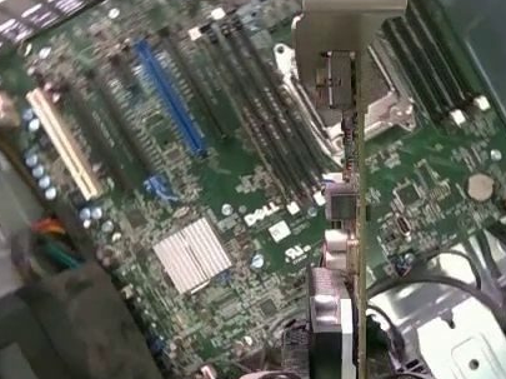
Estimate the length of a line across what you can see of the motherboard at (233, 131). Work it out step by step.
True size ≈ 30.6 cm
Endpoints: (75, 215), (444, 21)
Size in the image = √((444 − 75)² + (215 − 21)²) = 417 px
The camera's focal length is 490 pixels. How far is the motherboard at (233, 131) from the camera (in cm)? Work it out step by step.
Distance = focal length × true size ÷ size in the image = 490 × 30.6 ÷ 417 = 36.0 cm
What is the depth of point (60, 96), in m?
0.350
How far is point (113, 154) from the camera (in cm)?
35.9
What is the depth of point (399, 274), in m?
0.367
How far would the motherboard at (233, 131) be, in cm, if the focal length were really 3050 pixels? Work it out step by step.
Distance = focal length × true size ÷ size in the image = 3050 × 30.6 ÷ 417 = 223.8 cm
